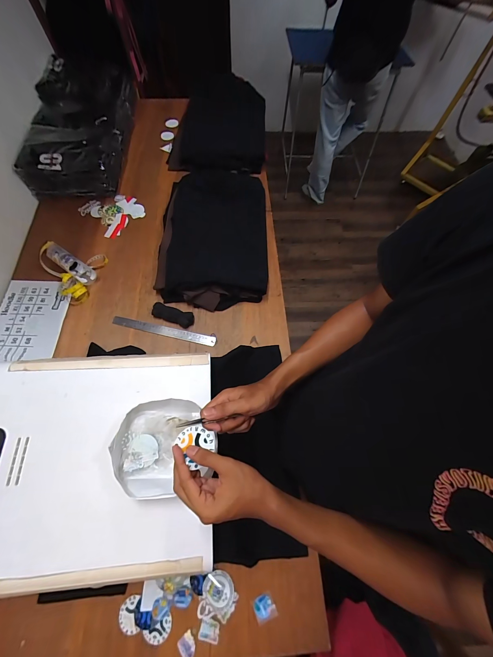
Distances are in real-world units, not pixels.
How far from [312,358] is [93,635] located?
2.375 ft

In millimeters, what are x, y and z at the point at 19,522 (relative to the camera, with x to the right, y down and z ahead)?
(-404, 345, 451)

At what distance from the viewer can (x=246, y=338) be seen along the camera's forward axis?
0.791 m

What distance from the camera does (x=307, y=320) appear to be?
1742 millimetres

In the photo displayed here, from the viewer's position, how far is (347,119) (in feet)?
6.004

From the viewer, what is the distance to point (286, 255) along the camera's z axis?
1894 mm

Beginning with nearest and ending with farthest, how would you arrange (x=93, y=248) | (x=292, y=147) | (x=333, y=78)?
1. (x=93, y=248)
2. (x=333, y=78)
3. (x=292, y=147)

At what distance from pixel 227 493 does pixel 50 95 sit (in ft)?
4.920

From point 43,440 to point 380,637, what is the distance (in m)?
0.915

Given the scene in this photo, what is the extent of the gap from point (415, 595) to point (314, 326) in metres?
1.452

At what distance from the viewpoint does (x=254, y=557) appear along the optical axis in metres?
0.547

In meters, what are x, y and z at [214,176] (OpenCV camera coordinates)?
(-0.122, -0.588, 0.979)

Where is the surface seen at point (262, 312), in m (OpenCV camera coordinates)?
(0.052, -0.052, 0.829)

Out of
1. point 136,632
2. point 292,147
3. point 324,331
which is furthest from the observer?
point 292,147

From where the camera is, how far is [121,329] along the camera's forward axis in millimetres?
781

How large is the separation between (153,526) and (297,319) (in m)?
1.435

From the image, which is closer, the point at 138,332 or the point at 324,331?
the point at 324,331

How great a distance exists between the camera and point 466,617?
258mm

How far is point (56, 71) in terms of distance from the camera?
101.6 centimetres

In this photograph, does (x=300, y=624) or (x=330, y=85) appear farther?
(x=330, y=85)

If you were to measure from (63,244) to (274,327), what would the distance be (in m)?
0.787

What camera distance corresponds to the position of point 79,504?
474 millimetres

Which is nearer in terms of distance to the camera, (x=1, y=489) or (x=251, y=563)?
(x=1, y=489)
